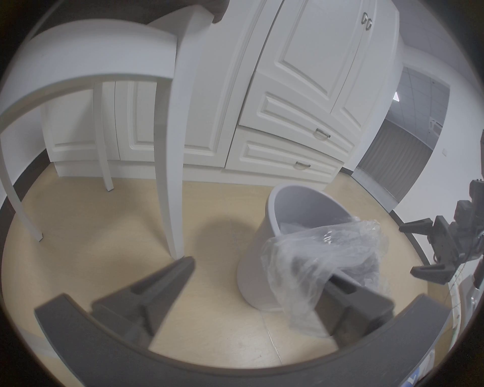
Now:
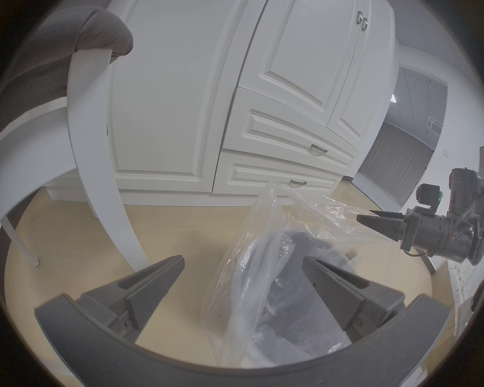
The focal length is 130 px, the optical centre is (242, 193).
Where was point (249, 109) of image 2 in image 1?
[264, 91]
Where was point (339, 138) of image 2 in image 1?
[341, 126]
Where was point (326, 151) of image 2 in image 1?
[329, 136]
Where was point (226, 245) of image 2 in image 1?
[238, 215]
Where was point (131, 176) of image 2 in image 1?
[149, 147]
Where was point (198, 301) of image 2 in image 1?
[214, 265]
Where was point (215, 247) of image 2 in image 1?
[228, 217]
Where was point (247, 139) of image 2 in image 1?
[260, 118]
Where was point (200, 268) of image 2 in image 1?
[215, 235]
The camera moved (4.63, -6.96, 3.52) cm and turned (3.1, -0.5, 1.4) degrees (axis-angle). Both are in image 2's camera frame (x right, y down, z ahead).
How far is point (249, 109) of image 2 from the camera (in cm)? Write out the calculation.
In image 1: (264, 91)
Lens distortion: too large to triangulate
Depth ≈ 33.0 cm
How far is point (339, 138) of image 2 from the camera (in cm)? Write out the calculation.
In image 1: (341, 126)
Lens distortion: too large to triangulate
Depth ≈ 48.9 cm
